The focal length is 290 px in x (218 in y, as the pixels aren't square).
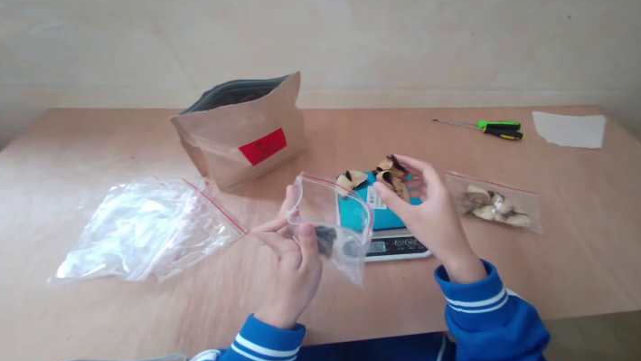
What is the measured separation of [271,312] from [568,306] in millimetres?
383

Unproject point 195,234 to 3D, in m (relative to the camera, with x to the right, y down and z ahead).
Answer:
(-0.168, 0.096, 0.456)

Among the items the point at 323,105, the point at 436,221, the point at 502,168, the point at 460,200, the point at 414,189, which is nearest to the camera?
the point at 436,221

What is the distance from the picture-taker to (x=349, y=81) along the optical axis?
1.765 ft

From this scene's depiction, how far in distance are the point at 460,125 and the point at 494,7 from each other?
0.943 feet

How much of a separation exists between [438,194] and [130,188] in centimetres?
45.4

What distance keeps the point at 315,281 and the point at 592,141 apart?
648 millimetres

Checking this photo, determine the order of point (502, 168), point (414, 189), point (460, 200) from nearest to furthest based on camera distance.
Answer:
point (414, 189)
point (460, 200)
point (502, 168)

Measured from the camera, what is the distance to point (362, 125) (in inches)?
23.45

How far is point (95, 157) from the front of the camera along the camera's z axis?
0.577 metres

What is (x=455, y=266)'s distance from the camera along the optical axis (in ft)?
0.836

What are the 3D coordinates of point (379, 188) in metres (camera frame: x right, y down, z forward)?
(0.061, 0.011, 0.297)

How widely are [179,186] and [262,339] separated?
0.315 m

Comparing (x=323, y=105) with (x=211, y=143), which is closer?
(x=211, y=143)

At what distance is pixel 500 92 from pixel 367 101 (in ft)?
1.013

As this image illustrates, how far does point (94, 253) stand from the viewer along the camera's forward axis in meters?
0.424

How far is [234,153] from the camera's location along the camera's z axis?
1.334 ft

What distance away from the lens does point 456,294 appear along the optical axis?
0.265 meters

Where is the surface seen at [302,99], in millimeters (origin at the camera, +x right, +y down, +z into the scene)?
(-37, -218, 577)

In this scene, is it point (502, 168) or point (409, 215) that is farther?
point (502, 168)

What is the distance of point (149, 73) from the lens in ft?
1.743

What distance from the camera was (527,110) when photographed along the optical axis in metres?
0.603

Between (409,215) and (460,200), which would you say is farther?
(460,200)
